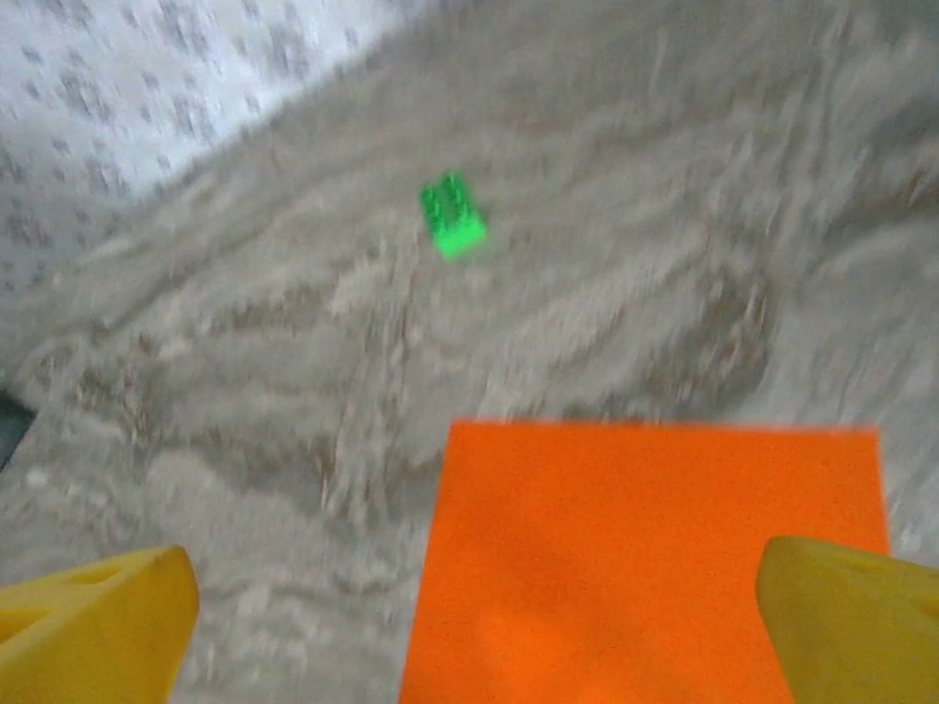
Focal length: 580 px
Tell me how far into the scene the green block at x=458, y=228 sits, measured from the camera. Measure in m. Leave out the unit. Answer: 0.355
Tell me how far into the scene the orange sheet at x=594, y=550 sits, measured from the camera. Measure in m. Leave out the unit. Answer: 0.255
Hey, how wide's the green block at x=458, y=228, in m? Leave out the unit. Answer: 0.033
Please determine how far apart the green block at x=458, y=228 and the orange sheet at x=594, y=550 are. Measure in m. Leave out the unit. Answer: 0.204
